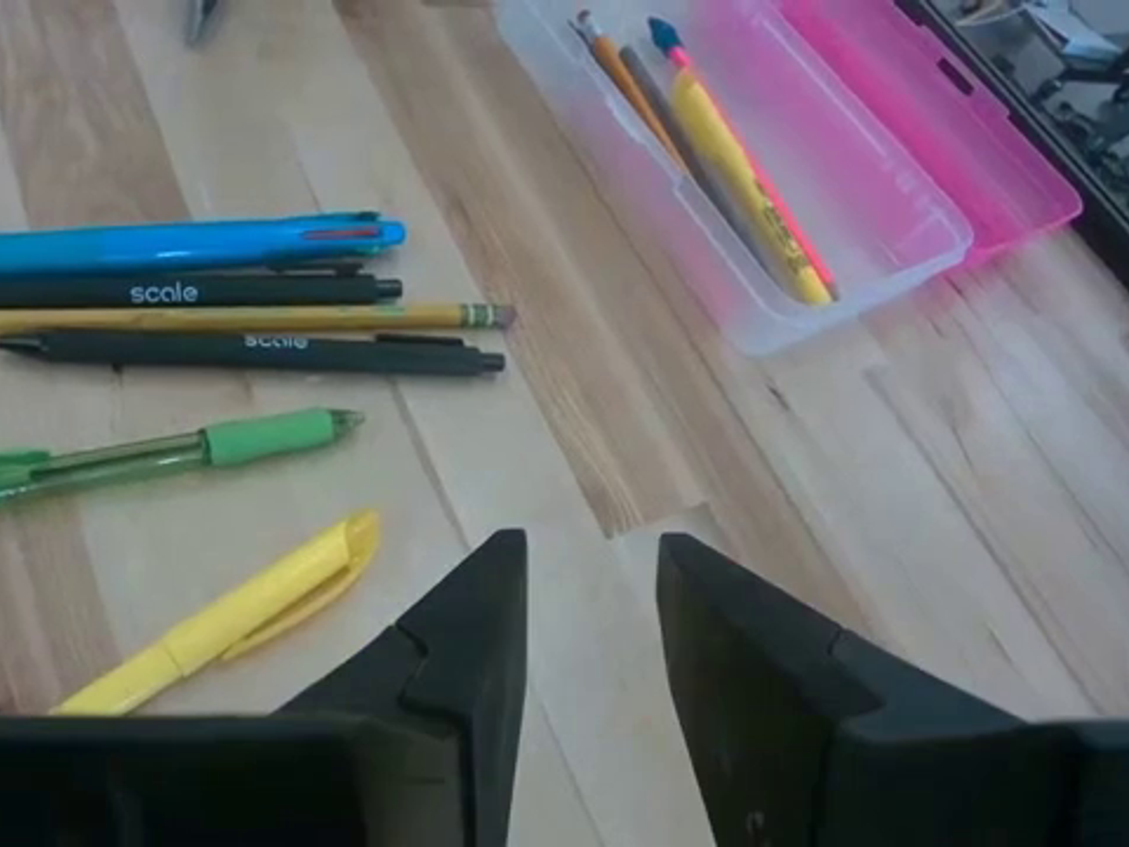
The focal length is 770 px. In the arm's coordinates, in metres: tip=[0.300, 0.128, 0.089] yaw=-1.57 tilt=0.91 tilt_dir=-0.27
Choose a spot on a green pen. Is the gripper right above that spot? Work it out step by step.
Green pen: at (76, 471)
Where the gripper would land: (420, 693)
Gap right in the image: about -0.095 m
Gap up in the image: about 0.047 m
Image right, in the arm's axes = (cos(yaw), sin(yaw)) = (cos(-1.57), sin(-1.57)) = (0.001, -1.000)
Image up, in the arm's axes = (-sin(yaw), cos(yaw)) = (1.000, 0.001)
Move = gap right * image right + gap up * image up = -0.095 * (0.001, -1.000) + 0.047 * (1.000, 0.001) = (0.047, 0.095) m
New position = tip + move = (0.300, 0.128) + (0.047, 0.095) = (0.347, 0.223) m
Distance to move = sqrt(0.047^2 + 0.095^2) = 0.106 m
Lined up (within 0.02 m)? 0.106 >= 0.02, so no
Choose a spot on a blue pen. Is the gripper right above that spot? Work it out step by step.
Blue pen: at (144, 243)
Where the gripper would land: (420, 693)
Gap right in the image: about -0.095 m
Gap up in the image: about 0.122 m
Image right, in the arm's axes = (cos(yaw), sin(yaw)) = (cos(-1.57), sin(-1.57)) = (0.001, -1.000)
Image up, in the arm's axes = (-sin(yaw), cos(yaw)) = (1.000, 0.001)
Move = gap right * image right + gap up * image up = -0.095 * (0.001, -1.000) + 0.122 * (1.000, 0.001) = (0.122, 0.095) m
New position = tip + move = (0.300, 0.128) + (0.122, 0.095) = (0.422, 0.223) m
Distance to move = sqrt(0.122^2 + 0.095^2) = 0.155 m
Lined up (within 0.02 m)? 0.155 >= 0.02, so no
